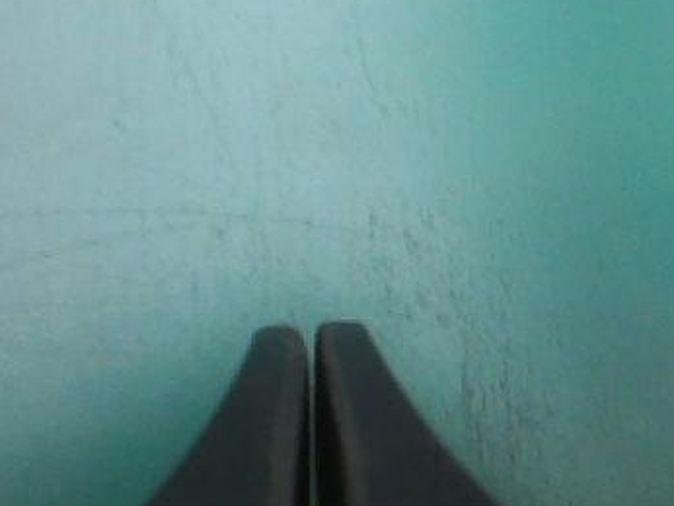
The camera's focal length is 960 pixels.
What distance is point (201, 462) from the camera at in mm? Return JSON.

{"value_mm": 89}

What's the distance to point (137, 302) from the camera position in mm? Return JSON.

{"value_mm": 261}

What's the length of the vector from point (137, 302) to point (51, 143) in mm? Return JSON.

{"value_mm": 49}

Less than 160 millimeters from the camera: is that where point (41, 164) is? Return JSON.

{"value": false}

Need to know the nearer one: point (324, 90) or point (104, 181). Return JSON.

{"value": "point (104, 181)"}

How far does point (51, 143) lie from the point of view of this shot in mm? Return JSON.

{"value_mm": 249}

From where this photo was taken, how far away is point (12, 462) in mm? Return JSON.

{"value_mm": 228}

